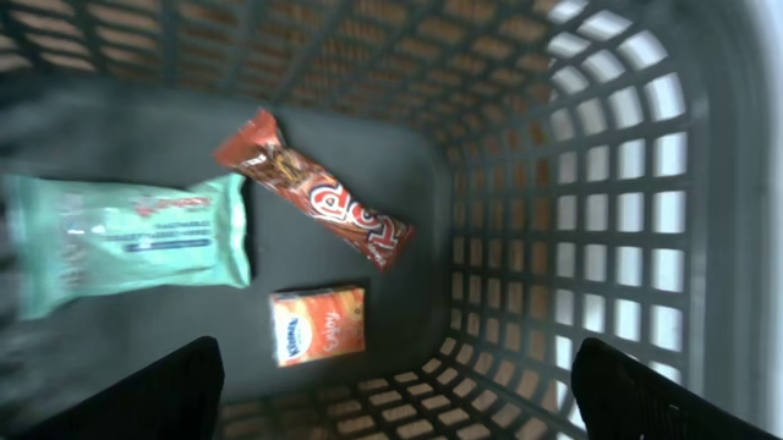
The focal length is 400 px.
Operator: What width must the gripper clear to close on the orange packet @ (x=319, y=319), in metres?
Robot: 0.049
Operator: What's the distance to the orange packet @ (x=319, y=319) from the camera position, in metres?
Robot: 0.311
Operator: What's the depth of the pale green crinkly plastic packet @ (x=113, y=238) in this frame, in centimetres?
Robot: 25.0
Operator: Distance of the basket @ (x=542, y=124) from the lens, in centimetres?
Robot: 28.9
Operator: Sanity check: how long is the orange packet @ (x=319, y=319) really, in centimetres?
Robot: 7.2
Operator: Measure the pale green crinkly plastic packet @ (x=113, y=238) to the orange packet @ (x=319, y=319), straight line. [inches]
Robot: 5.9
